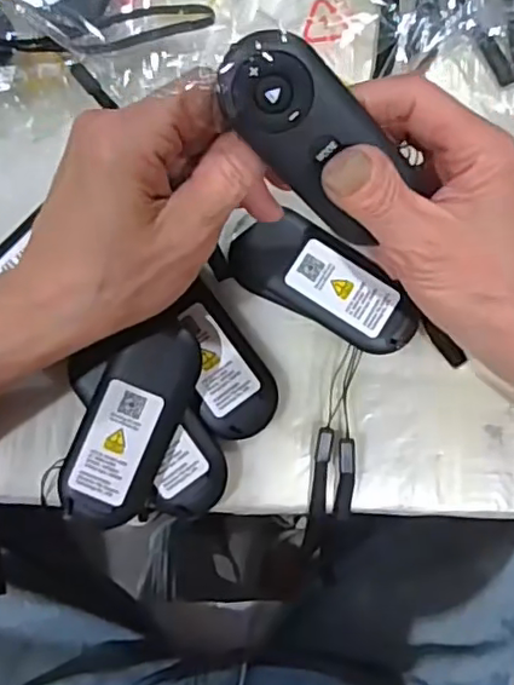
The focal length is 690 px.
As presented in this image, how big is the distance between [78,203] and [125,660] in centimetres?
42.7

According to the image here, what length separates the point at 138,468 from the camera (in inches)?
12.04

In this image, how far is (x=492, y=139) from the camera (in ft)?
0.803

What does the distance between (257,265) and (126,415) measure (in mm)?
90

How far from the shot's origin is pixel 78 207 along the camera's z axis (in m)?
0.240

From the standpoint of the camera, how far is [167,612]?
0.584 meters

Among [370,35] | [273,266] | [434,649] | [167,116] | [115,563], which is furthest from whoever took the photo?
[115,563]

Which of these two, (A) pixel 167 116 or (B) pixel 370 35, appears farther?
(B) pixel 370 35

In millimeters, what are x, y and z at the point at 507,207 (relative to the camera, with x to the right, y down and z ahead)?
(94, -51, 249)

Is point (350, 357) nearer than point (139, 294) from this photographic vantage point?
No

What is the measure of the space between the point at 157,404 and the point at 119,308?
0.227 ft

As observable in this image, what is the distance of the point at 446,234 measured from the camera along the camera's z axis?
0.809ft

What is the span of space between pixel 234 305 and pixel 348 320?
58 mm

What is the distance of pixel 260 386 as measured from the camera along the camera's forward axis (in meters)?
0.319

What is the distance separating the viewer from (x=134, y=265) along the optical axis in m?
0.241

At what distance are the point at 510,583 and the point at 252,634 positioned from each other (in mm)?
221

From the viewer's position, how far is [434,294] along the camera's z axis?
253 mm

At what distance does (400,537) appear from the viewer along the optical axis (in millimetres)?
532

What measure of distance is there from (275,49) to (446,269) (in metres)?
0.099

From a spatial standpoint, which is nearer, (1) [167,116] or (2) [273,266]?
(1) [167,116]

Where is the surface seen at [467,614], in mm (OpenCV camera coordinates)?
(152, 195, 502)

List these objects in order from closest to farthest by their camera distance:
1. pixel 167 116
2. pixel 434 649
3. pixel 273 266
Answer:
pixel 167 116 < pixel 273 266 < pixel 434 649

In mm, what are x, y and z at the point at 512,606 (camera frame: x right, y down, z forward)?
(188, 192, 508)
